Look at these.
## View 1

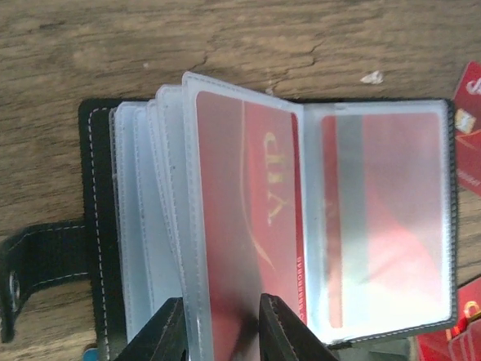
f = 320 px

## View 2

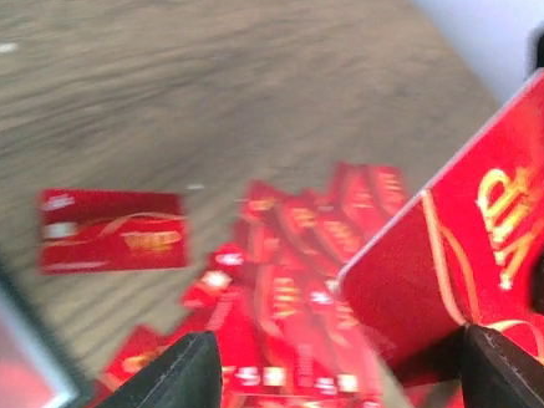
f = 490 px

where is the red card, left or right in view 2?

left

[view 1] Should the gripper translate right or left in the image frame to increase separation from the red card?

left

